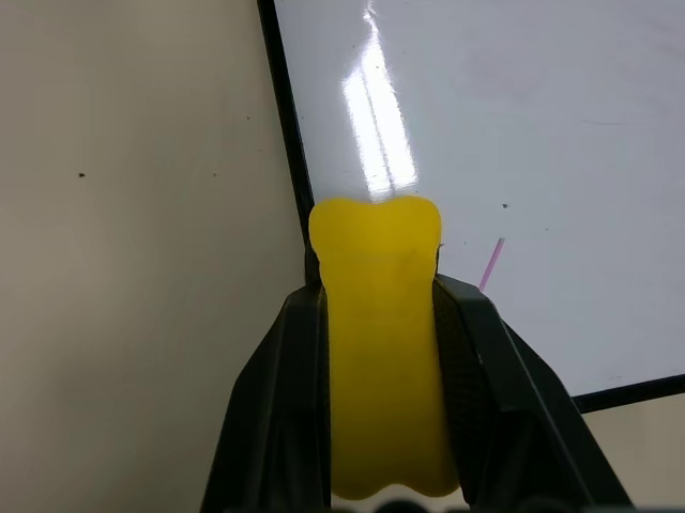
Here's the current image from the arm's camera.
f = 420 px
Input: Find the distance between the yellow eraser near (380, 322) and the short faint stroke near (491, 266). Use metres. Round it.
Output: Roughly 0.04 m
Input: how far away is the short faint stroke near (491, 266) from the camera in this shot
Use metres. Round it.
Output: Roughly 0.11 m
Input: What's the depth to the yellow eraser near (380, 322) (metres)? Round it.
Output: Roughly 0.09 m
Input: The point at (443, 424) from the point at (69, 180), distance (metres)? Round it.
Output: Roughly 0.12 m
